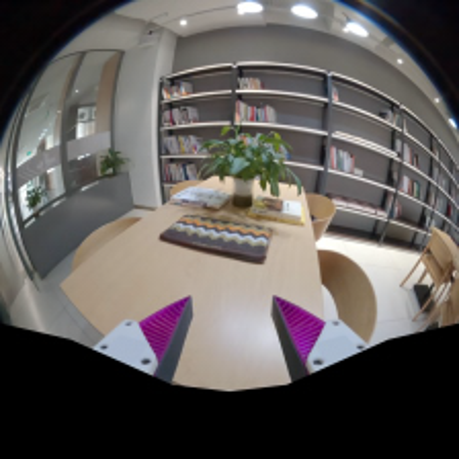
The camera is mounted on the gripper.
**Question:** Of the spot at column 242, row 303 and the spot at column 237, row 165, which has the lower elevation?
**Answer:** the spot at column 242, row 303

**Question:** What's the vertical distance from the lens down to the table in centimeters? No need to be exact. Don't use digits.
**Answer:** thirty-one centimetres

